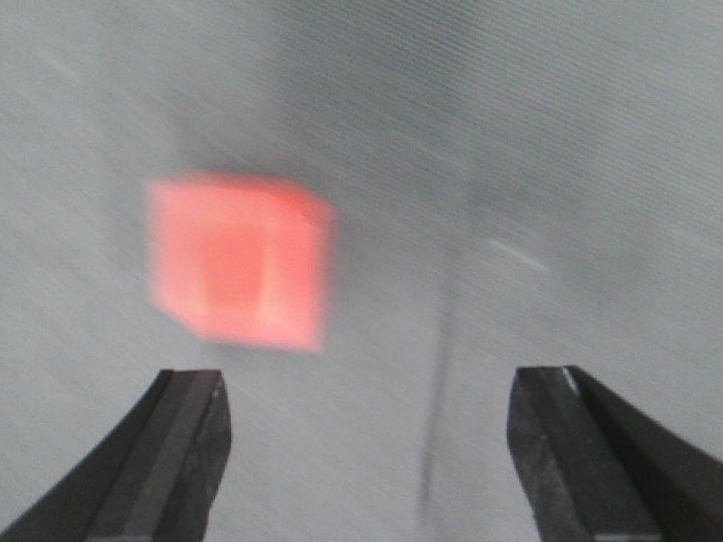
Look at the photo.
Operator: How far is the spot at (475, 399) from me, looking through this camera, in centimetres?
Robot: 18.8
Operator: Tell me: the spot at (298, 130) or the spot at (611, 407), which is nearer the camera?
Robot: spot at (611, 407)
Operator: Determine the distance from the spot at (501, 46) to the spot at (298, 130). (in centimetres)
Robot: 6.3
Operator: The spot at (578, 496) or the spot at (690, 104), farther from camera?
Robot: spot at (690, 104)
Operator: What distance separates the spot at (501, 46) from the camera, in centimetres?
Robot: 15.7
